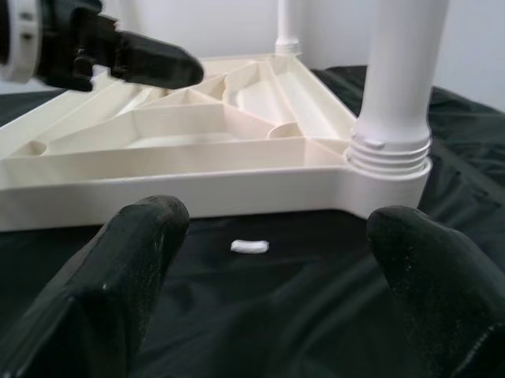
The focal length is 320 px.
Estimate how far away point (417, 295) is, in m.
0.08
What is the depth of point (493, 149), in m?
0.30
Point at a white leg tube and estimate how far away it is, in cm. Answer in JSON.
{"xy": [391, 139], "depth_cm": 21.1}
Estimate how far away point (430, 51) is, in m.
0.19
